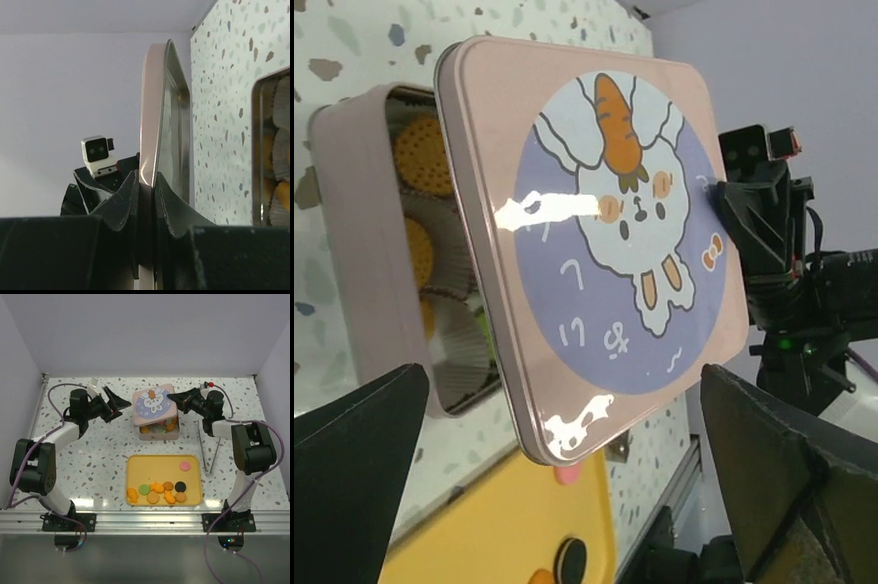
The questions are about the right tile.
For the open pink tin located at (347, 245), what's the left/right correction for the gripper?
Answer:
My estimate is 11.8 cm to the left.
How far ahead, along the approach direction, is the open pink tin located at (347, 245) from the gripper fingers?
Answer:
I'd say 10.6 cm.
